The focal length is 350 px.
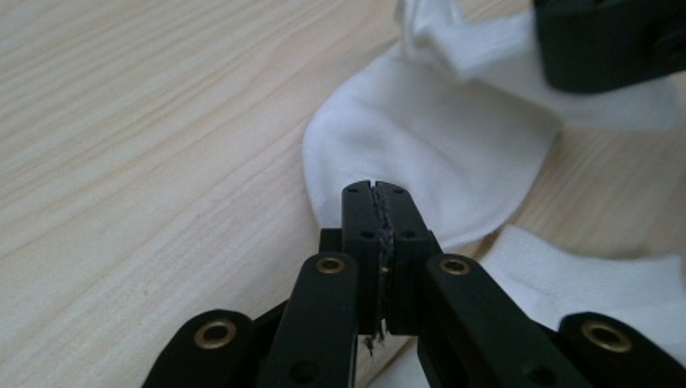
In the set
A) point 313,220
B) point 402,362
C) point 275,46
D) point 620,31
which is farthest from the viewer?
point 275,46

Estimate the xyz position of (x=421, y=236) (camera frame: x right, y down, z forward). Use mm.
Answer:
(17, 9, 76)

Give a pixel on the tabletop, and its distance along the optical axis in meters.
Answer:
(146, 122), 0.136 meters

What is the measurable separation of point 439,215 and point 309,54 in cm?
9.7

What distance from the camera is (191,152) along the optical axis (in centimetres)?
13.1

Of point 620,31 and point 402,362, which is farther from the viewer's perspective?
point 402,362

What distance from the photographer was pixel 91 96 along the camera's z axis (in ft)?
0.455

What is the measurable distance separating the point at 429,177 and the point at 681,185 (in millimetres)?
115

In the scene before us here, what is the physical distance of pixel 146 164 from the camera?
128mm

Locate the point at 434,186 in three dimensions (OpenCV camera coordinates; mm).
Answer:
(30, -2, 113)

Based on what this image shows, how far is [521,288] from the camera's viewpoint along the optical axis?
103 mm

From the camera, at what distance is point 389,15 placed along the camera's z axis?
0.577ft

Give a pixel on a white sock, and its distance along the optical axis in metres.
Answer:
(437, 146), 0.123 metres

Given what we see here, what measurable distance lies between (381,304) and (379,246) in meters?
0.013

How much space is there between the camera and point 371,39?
16.7cm

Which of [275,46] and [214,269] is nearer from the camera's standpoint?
[214,269]

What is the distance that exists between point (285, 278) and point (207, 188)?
44mm

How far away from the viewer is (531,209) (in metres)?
0.130

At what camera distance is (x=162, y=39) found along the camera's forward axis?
15.6cm
